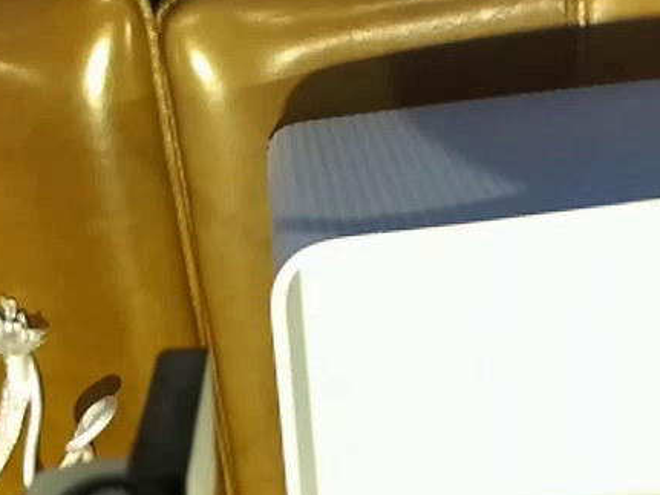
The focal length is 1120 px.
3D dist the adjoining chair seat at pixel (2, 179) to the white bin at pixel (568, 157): 28.2 centimetres
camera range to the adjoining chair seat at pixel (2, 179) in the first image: 57.1 centimetres
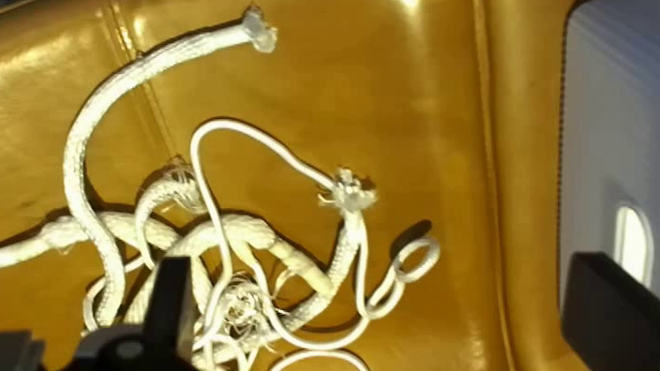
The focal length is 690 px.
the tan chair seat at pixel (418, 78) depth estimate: 45.5 centimetres
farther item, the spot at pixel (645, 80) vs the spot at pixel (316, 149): the spot at pixel (316, 149)
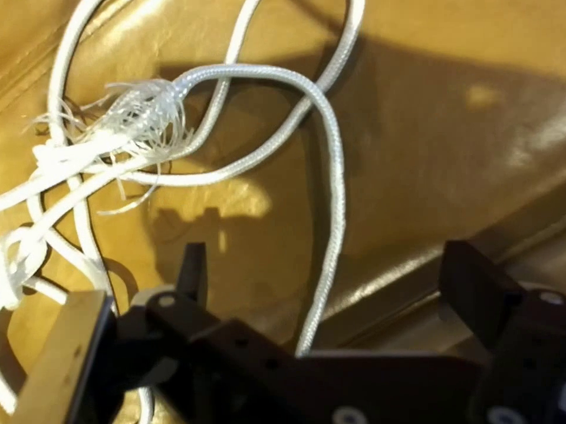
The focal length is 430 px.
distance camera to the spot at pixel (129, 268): 21.7 centimetres
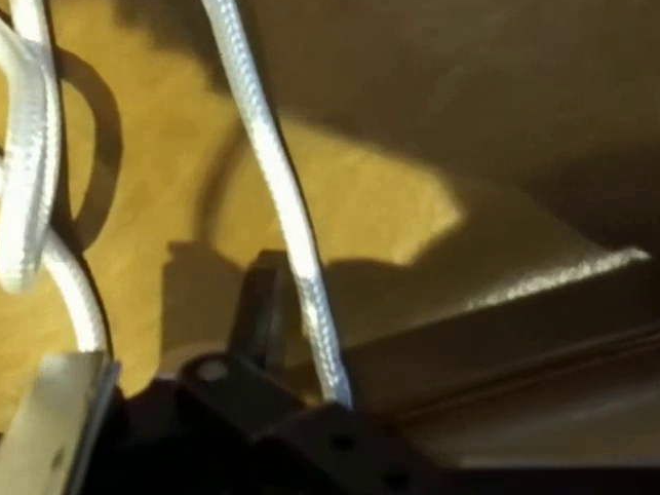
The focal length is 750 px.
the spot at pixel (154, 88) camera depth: 15.9 centimetres
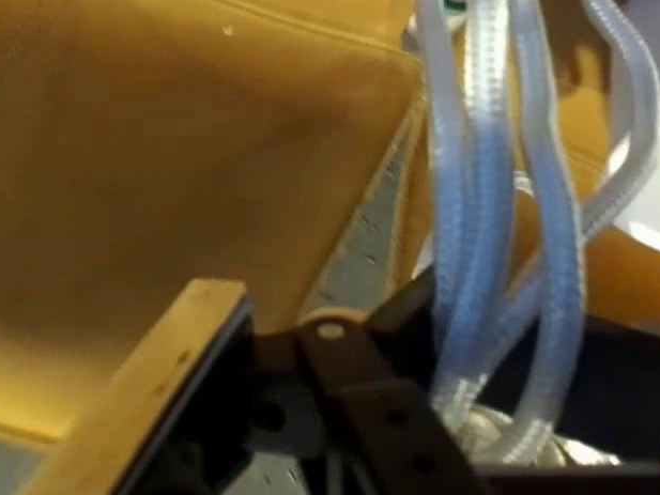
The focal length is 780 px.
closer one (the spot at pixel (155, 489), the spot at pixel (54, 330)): the spot at pixel (155, 489)
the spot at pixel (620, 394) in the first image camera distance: 66.4 centimetres
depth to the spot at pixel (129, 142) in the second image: 45.9 centimetres
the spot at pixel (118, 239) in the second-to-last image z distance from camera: 17.0 centimetres
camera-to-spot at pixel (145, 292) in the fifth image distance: 31.0 centimetres
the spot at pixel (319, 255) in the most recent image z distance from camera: 34.0 centimetres
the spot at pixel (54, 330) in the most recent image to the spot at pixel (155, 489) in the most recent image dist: 21.7 centimetres
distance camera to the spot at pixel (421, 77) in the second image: 45.5 centimetres
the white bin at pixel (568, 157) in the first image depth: 49.9 centimetres
